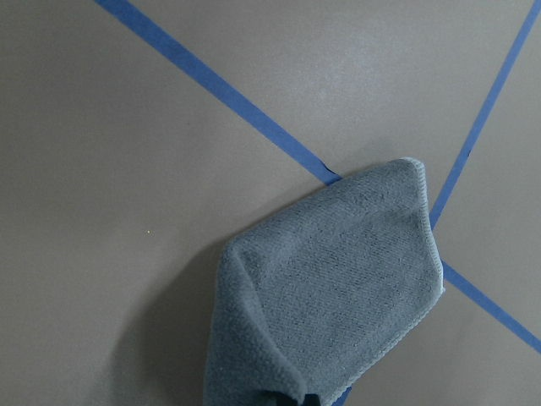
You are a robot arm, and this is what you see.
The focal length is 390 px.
Query: What distance is the surface at 221,104 from the camera at? Give it in centimetres.
Result: Approximately 21.3 centimetres
Query: If I'm looking through this camera, how far away is the surface at 443,364? Give it in centimetres.
Result: Approximately 30.7 centimetres
Query: distance camera the surface at 341,162
Give it in centimetres.
Result: Approximately 24.9 centimetres
Query: Estimate, in the real 3D scene, the distance from the surface at 443,364 to the surface at 208,259. Give it in centimetres.
Result: Approximately 21.5 centimetres
Query: Quick sanity check: the surface at 433,384 more than 80 centimetres out from the camera? Yes or no?
Result: No
